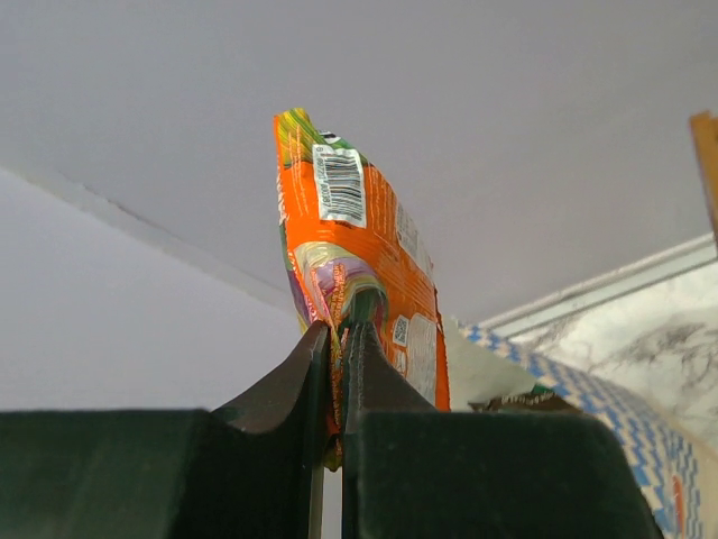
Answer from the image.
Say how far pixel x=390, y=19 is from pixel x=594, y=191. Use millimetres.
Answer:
302 mm
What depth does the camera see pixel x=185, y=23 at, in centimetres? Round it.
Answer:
35 cm
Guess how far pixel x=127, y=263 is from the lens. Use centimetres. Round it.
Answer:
49 cm
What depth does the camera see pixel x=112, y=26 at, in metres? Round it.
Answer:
0.35 m
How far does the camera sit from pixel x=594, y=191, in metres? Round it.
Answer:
0.50 m
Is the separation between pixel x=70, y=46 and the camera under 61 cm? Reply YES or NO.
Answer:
YES
